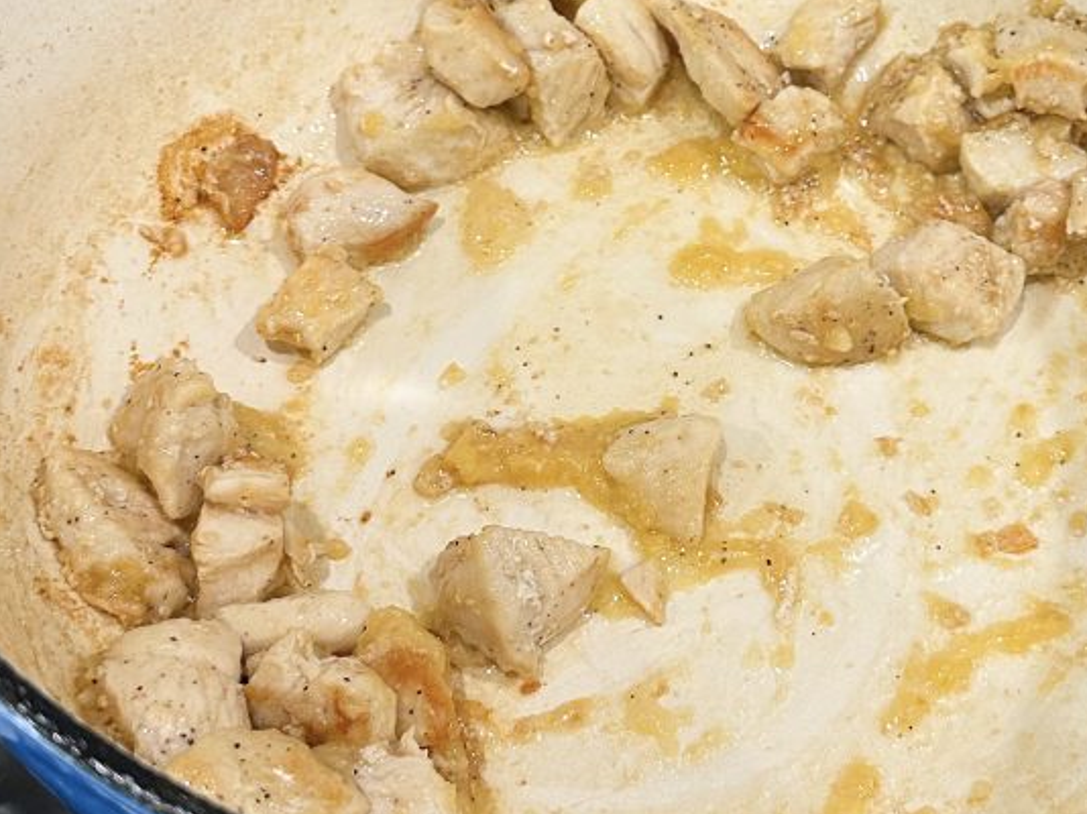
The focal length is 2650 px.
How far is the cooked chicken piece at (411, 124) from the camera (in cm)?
46.0
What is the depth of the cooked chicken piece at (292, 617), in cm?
39.6
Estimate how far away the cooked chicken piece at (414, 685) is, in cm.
39.1
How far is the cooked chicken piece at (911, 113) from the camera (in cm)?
46.5
